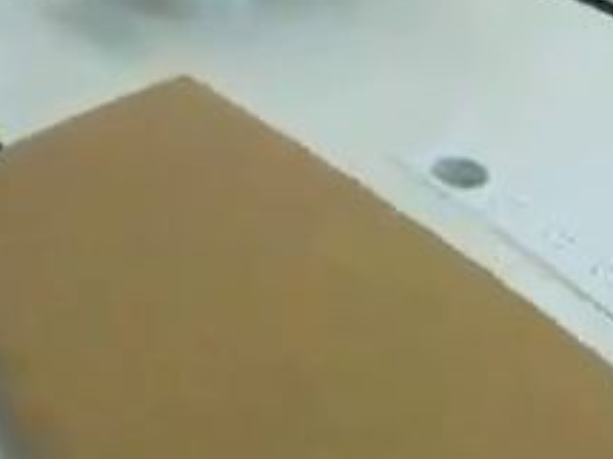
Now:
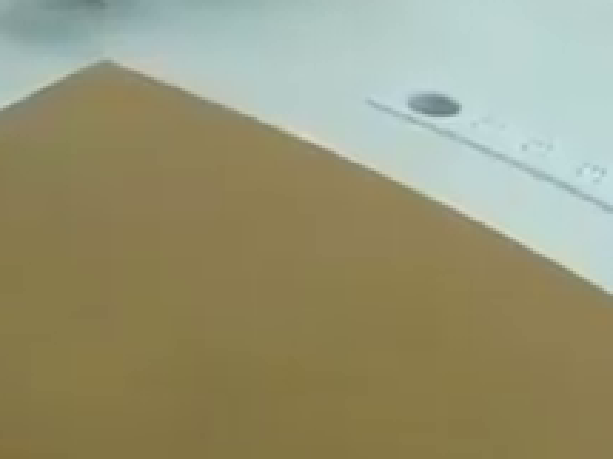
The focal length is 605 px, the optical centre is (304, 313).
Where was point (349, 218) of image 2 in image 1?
[245, 364]
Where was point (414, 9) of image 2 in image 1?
[476, 55]
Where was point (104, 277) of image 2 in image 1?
[15, 386]
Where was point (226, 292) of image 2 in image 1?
[106, 428]
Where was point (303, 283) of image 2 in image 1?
[174, 434]
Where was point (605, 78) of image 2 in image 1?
out of view
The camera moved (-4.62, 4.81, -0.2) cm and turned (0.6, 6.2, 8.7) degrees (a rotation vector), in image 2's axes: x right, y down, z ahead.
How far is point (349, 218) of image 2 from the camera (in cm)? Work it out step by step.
Match in image 1: (245, 364)
Lens distortion: small
With the camera's turn undone = (245, 364) rotated by (-0.6, -6.2, -8.7) degrees = (187, 385)
Parallax in y = 385 - 218 = 167 px
Pixels from centre = 385 - 313 = 72 px
Depth = (focal length * move down - pixels from centre * move ahead) / parallax = (605 * 4.81 - 72 * (-0.2)) / 167 = (2910.05 - (-14.4)) / 167 = 2924.45 / 167 = 17.5 cm
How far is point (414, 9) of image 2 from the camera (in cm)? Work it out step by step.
Match in image 1: (476, 55)
Lens distortion: too large to triangulate
Estimated depth: about 60.6 cm
